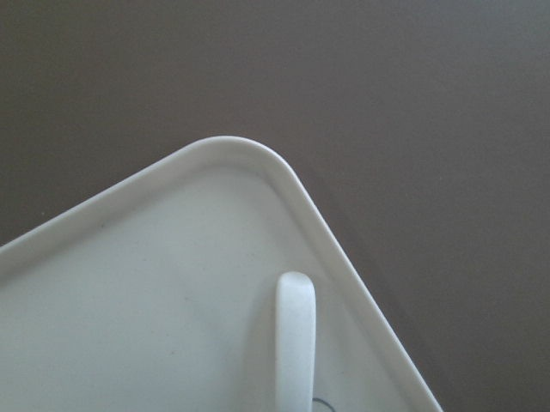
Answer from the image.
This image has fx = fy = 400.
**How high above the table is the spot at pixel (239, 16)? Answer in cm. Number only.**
0.0

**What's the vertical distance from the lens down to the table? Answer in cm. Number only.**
18.4

